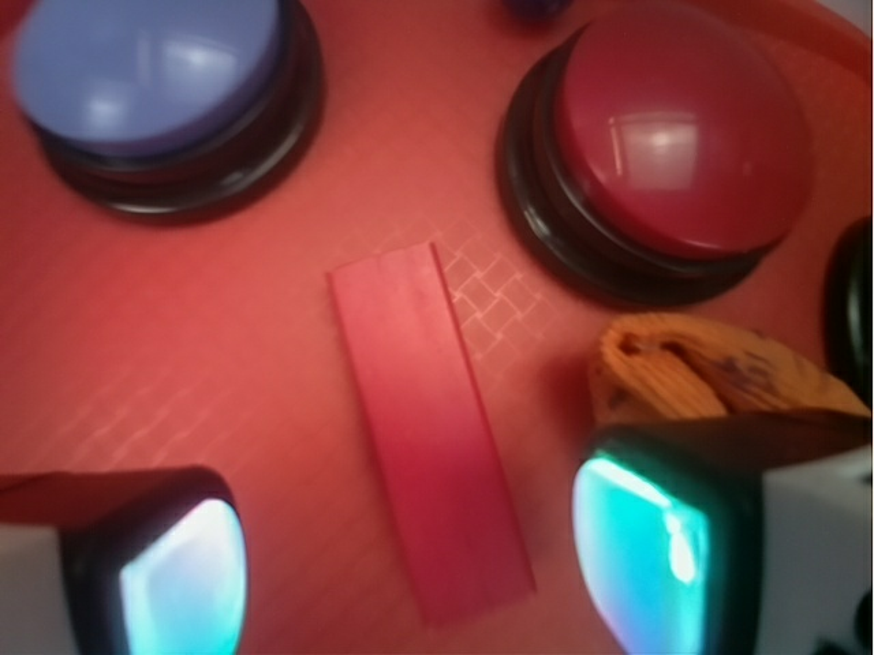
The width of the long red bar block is 3 centimetres.
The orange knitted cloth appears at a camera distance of 9 centimetres.
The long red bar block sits 11 centimetres from the camera.
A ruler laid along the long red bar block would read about 9 centimetres.
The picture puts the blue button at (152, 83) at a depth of 10 centimetres.
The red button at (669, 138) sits 10 centimetres from the camera.
